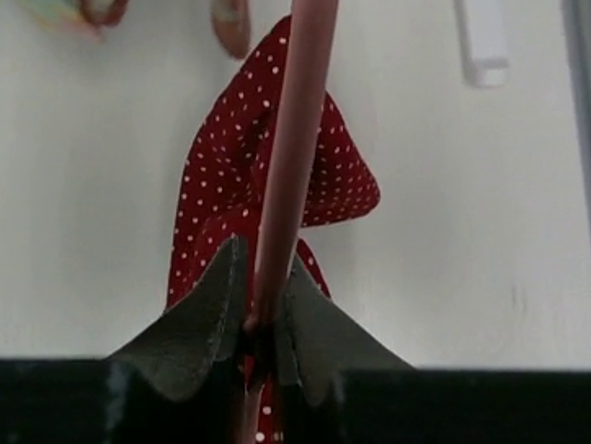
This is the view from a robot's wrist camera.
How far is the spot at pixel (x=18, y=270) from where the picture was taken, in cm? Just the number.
52.1
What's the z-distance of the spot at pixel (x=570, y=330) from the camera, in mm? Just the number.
555
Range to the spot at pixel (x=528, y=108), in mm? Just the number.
586
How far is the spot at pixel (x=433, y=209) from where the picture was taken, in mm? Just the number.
563
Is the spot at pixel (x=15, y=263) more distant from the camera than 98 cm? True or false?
false
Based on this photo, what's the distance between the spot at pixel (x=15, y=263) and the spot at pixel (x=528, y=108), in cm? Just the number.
46.8
